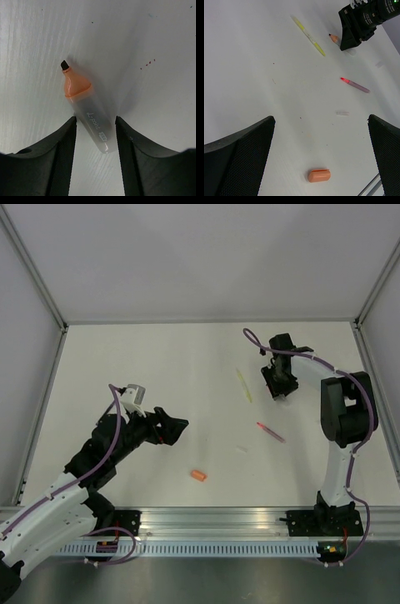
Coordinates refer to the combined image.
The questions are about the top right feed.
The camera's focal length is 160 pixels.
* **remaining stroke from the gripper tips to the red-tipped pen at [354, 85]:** 243 mm
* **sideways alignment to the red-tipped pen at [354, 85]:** Right: 97 mm
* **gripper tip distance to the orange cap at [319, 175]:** 198 mm
